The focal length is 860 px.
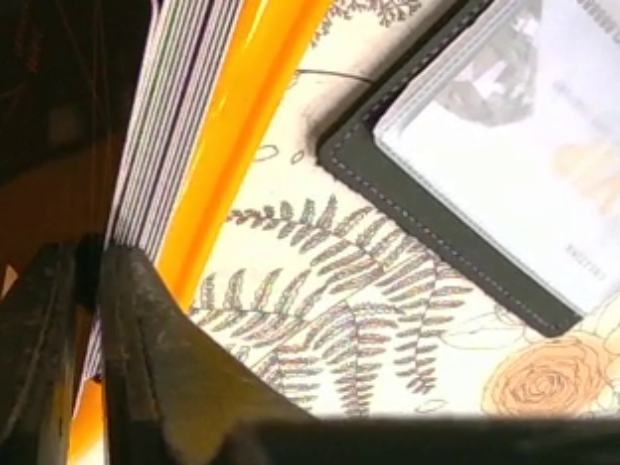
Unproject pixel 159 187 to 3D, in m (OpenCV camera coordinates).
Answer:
(-0.023, -0.007, 0.129)

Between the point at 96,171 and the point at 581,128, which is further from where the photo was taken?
the point at 581,128

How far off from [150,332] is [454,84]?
0.409ft

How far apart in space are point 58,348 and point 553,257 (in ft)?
0.566

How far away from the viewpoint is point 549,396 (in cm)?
29.0

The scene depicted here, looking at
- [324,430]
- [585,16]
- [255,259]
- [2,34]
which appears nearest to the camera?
[324,430]

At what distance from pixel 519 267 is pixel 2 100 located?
145 millimetres

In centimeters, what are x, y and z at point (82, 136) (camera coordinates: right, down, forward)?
(-3.6, -1.5, 13.1)

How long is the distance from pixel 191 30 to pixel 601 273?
0.551ft

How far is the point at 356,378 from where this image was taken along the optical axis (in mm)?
261

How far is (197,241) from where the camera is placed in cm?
14.4

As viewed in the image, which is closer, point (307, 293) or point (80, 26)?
point (80, 26)

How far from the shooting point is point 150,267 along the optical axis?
0.125 meters

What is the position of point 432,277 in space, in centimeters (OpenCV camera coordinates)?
(3.1, 1.2, 24.7)

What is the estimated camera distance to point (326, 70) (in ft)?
0.657

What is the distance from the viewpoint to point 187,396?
81 mm

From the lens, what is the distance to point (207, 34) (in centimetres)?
11.7

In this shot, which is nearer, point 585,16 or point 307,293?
point 585,16

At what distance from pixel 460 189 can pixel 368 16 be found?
0.166ft

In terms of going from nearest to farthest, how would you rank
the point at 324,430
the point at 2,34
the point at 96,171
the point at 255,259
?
the point at 324,430
the point at 96,171
the point at 2,34
the point at 255,259

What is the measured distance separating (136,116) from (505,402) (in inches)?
7.76

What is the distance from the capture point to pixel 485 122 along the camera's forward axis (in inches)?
8.35

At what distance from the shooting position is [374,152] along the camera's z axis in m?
0.210
